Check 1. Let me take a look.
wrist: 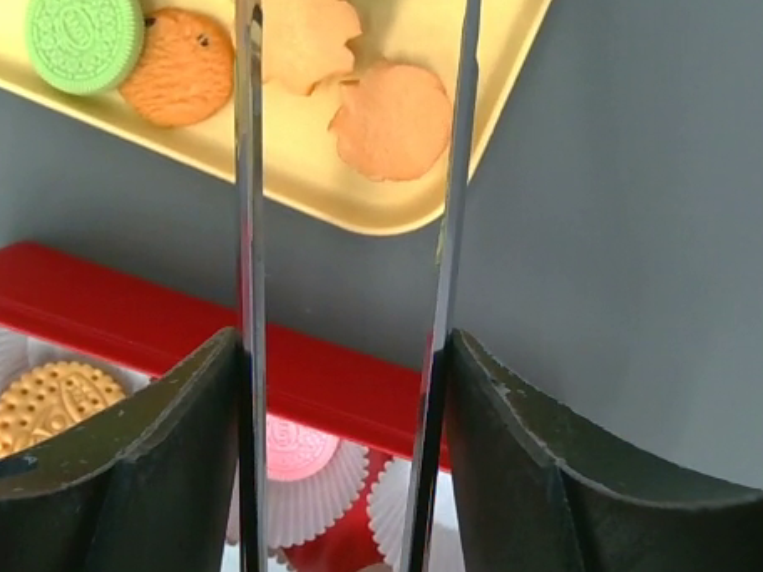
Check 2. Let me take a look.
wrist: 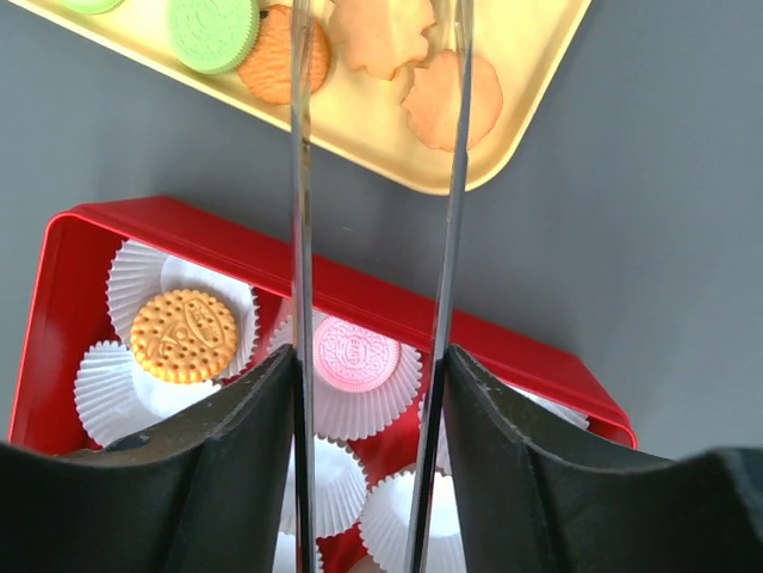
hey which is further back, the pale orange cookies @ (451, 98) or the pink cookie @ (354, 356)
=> pink cookie
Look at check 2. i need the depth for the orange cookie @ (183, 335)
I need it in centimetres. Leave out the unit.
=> 22.0
